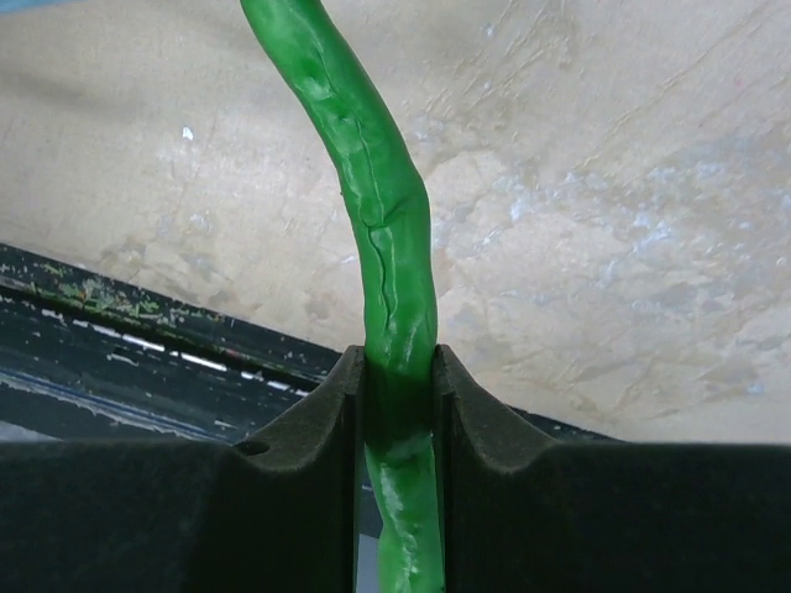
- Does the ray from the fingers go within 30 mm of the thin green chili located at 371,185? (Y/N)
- N
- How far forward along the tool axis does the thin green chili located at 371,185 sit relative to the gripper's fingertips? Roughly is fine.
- 17 mm
